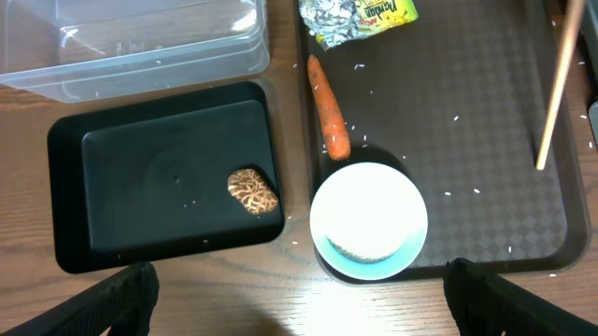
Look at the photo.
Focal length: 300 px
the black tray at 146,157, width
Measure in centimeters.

It measures about 26.7 centimeters.

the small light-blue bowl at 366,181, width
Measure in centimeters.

It measures about 12.1 centimeters.

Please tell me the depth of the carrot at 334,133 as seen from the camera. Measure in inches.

The carrot at 334,133 sits about 13.6 inches away.

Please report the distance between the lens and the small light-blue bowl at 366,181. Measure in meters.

Close to 0.333 meters.

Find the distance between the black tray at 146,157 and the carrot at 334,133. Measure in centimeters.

Close to 24.2 centimeters.

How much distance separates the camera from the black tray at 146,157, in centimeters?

Approximately 38.8 centimeters.

